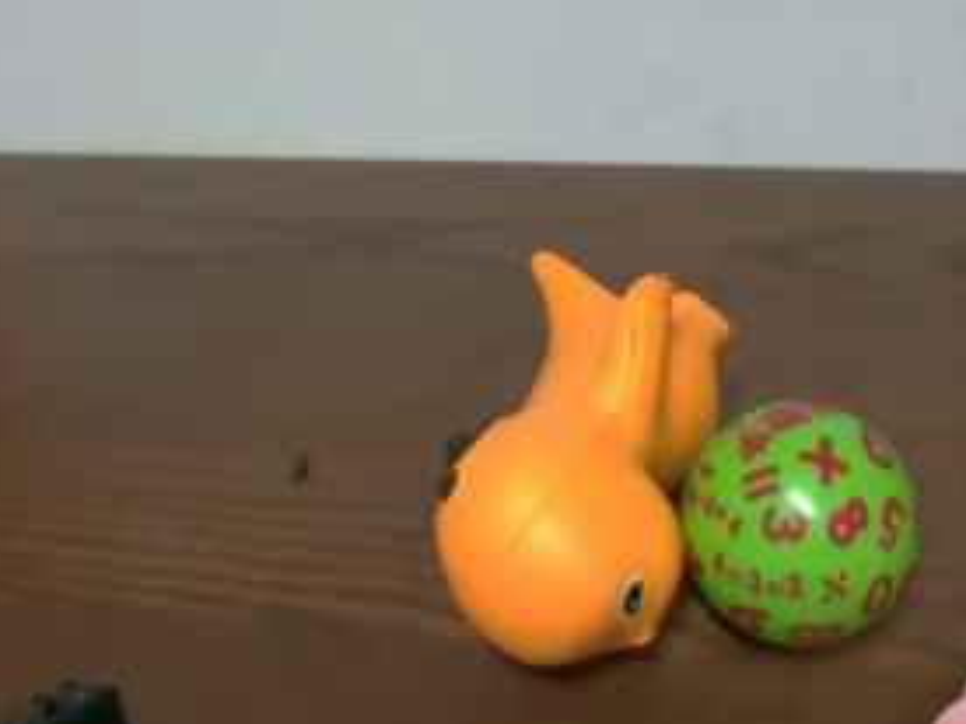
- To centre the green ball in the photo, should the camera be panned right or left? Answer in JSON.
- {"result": "right"}
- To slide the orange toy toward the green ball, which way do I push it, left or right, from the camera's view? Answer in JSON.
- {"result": "right"}
